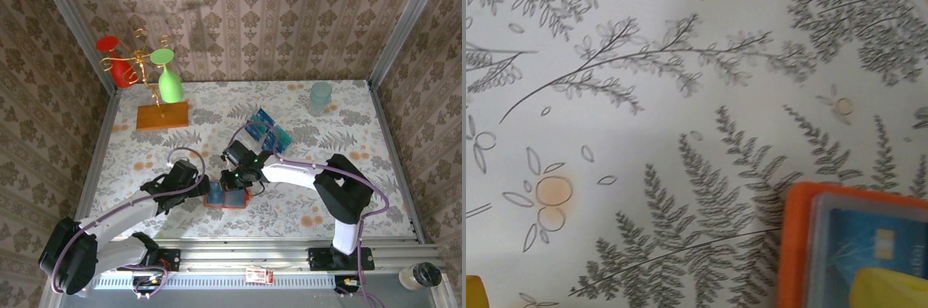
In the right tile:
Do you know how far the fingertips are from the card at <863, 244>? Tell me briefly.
Roughly 8.3 cm.
